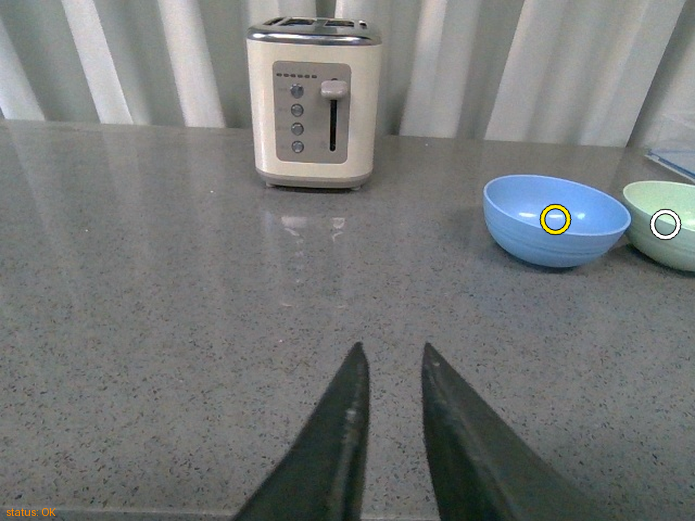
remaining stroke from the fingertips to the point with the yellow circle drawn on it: 0.352 metres
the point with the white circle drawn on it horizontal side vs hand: Right
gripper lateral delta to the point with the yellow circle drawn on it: Right: 0.217 metres
